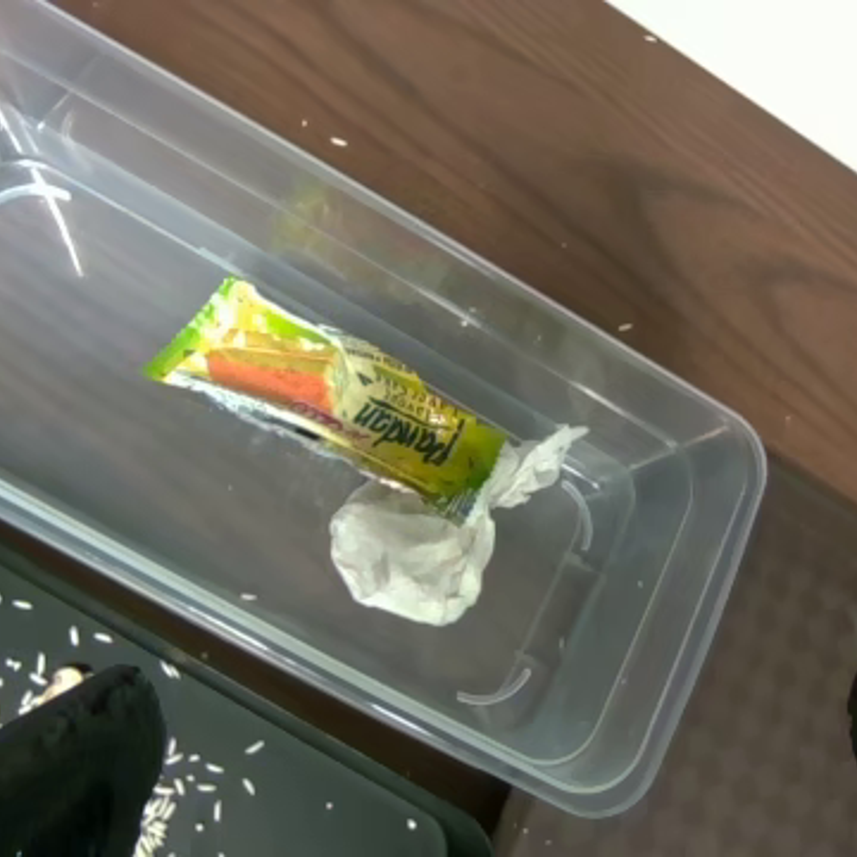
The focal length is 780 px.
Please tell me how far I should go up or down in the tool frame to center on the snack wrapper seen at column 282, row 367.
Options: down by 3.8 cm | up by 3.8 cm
down by 3.8 cm
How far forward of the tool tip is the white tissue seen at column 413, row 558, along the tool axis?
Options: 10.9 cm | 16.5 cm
16.5 cm
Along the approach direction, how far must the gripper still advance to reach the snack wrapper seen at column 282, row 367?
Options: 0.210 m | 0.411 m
0.210 m
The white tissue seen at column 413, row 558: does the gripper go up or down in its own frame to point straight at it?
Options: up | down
down
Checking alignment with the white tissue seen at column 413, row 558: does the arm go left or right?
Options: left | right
left
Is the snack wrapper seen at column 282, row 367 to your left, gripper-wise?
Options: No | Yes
Yes
